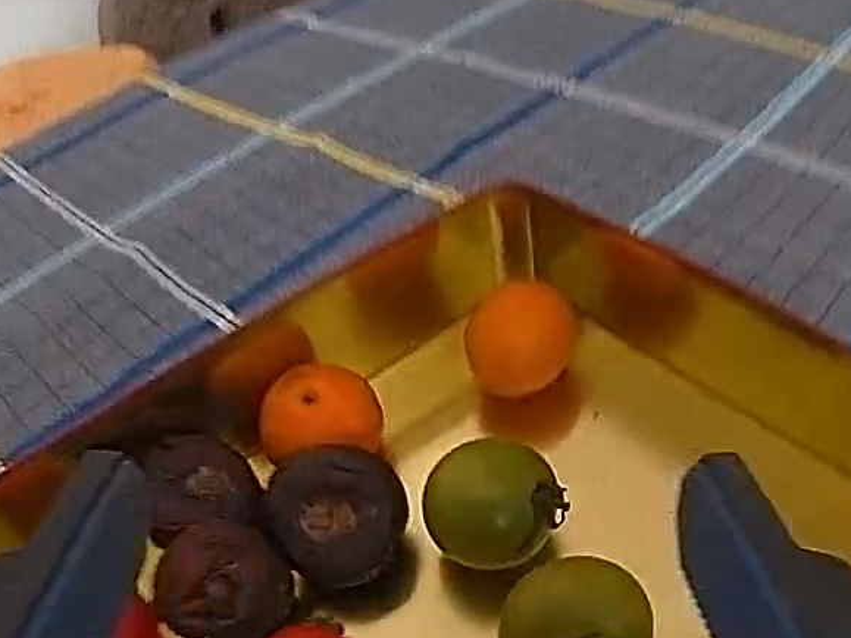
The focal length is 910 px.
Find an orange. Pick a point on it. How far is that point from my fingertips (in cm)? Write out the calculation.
Where the fingertips would meet: at (417, 478), depth ≈ 12.9 cm
Orange: at (526, 328), depth ≈ 27.6 cm
Ahead = object depth - fingertip depth = 27.6 - 12.9 = 14.7 cm
Right of the fingertips ≈ 3.5 cm
Down from the fingertips ≈ -0.6 cm
Distance = √(ahead² + right² + down²) = √(14.7² + 3.5² + (-0.6)²) = 15.1 cm
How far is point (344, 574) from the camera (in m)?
0.232
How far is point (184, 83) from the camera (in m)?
0.539
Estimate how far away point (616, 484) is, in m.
0.256
